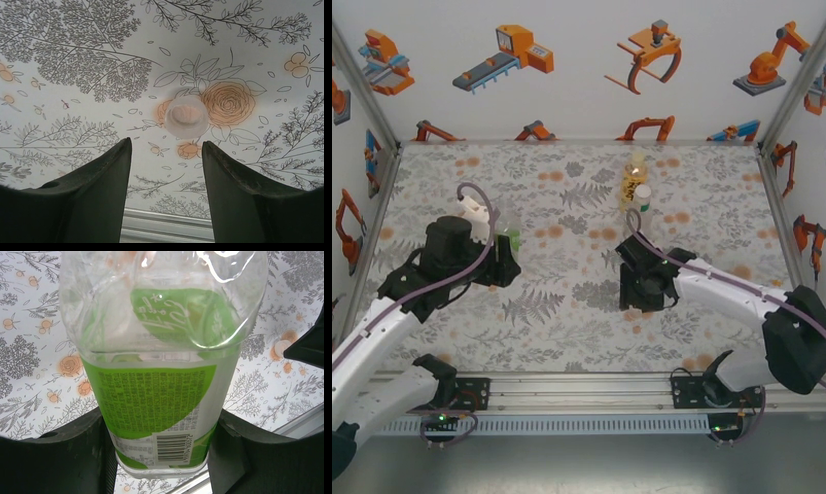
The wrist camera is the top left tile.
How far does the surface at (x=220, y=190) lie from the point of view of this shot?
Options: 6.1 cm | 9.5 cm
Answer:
9.5 cm
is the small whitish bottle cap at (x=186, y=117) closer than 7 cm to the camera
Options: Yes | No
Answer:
No
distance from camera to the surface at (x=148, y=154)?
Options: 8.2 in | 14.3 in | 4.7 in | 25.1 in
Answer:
8.2 in
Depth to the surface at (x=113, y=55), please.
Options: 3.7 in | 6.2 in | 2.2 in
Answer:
6.2 in
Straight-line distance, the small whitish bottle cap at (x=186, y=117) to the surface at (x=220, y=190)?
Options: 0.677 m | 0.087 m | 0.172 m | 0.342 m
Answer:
0.087 m
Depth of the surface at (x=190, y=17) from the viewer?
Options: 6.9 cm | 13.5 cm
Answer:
13.5 cm
